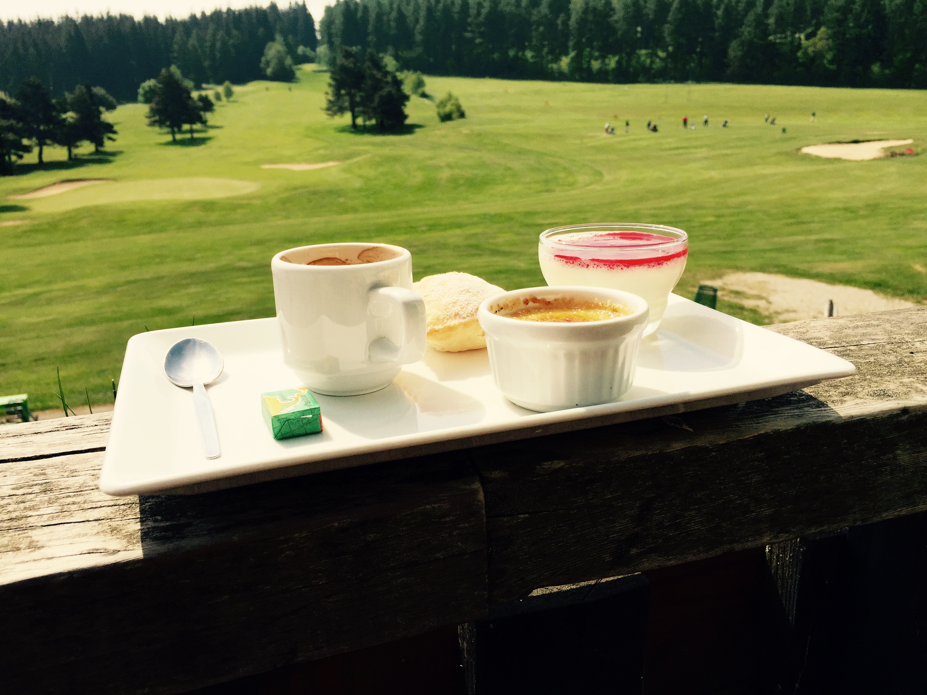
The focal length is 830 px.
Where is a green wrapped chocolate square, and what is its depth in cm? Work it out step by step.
Position in the image: (291, 412)
Edge pixels: (260, 403), (321, 421)
Apparent size = √((321 − 260)² + (421 − 403)²) = 64 px
True size ≈ 2.6 cm
Depth = focal length × true size ÷ apparent size = 830 × 2.6 ÷ 64 = 33.7 cm
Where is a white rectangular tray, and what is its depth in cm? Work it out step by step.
Position in the image: (417, 400)
Edge pixels: (111, 434), (845, 361)
Apparent size = √((845 − 111)² + (434 − 361)²) = 738 px
True size ≈ 32.8 cm
Depth = focal length × true size ÷ apparent size = 830 × 32.8 ÷ 738 = 36.9 cm
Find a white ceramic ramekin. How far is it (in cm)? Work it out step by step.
Position in the image: (562, 349)
Edge pixels: (490, 349), (638, 347)
Apparent size = √((638 − 490)² + (349 − 347)²) = 148 px
True size ≈ 6.3 cm
Depth = focal length × true size ÷ apparent size = 830 × 6.3 ÷ 148 = 35.3 cm
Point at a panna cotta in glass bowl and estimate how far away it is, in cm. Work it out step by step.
Position in the image: (617, 259)
Edge pixels: (538, 248), (684, 269)
Apparent size = √((684 − 538)² + (269 − 248)²) = 148 px
True size ≈ 8.5 cm
Depth = focal length × true size ÷ apparent size = 830 × 8.5 ÷ 148 = 47.7 cm
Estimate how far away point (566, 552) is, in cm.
33.1
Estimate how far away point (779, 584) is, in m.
0.409
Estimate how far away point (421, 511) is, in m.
0.305
